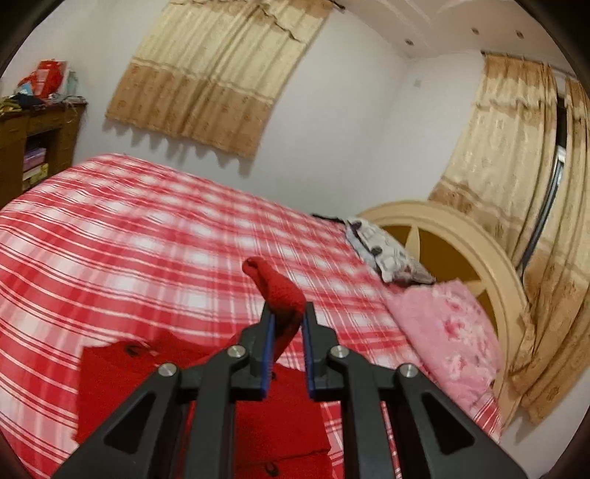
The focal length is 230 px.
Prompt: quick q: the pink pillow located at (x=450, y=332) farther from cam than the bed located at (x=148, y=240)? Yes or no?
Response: Yes.

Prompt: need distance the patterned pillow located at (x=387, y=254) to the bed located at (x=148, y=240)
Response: 1.065 m.

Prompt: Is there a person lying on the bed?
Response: No, nobody is lying on the bed.

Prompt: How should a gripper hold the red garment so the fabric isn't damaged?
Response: Gently but firmly, without yanking

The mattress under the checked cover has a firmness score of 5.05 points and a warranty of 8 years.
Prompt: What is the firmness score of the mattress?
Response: 5.05 points

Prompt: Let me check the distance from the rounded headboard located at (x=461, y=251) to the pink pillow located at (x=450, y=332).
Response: 0.586 m.

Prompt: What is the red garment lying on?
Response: The red garment is lying on the bed's checked cover.

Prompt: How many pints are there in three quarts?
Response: There are six pints in three quarts.

